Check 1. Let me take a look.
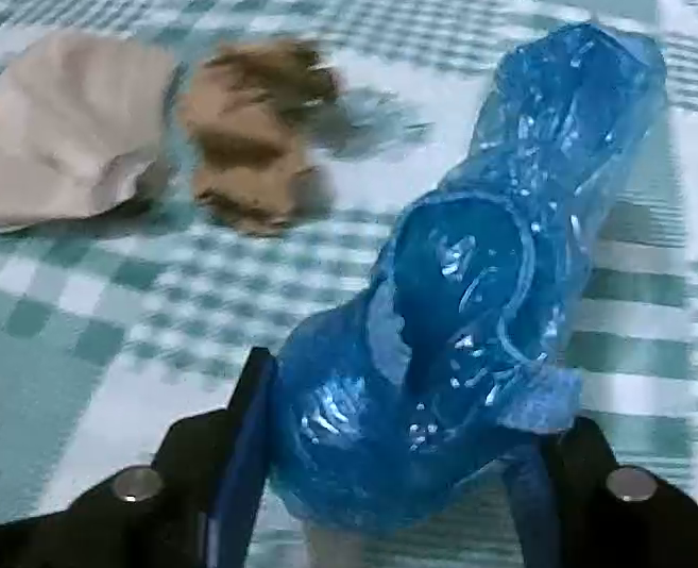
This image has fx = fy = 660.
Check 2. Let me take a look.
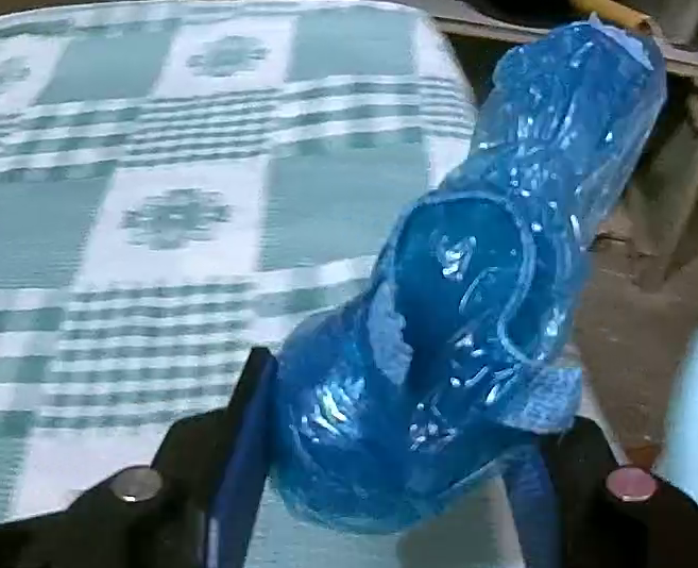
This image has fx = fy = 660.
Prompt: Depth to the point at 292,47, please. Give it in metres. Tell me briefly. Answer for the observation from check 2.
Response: Depth: 0.403 m.

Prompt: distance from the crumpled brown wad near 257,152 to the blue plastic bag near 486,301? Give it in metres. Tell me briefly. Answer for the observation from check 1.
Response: Around 0.129 m, point to point.

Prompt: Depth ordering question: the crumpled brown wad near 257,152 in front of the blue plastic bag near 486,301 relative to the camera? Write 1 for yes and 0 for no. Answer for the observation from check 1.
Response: 0

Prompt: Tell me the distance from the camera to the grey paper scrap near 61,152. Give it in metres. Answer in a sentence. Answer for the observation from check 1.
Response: It's about 0.195 m away.

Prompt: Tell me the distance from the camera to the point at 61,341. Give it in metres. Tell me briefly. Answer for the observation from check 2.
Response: Looks like 0.246 m.

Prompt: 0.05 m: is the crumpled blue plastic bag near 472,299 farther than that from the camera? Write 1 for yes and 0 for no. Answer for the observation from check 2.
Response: 1

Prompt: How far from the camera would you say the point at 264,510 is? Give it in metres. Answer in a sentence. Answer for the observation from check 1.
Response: The depth is 0.153 m.

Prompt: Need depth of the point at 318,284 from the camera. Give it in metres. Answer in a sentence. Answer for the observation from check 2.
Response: The camera is 0.268 m from the point at 318,284.

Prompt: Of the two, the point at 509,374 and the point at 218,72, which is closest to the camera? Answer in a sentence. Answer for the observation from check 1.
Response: The point at 509,374 is nearer the lens.

